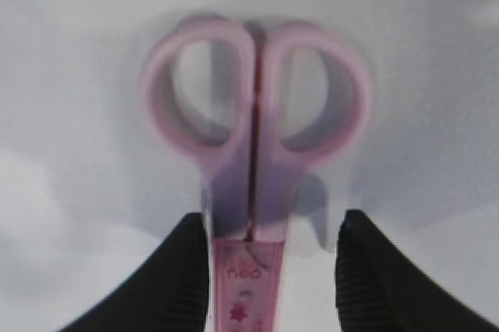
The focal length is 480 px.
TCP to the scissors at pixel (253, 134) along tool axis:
0.6 cm
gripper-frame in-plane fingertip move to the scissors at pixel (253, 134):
left by 0.4 cm; up by 2.3 cm
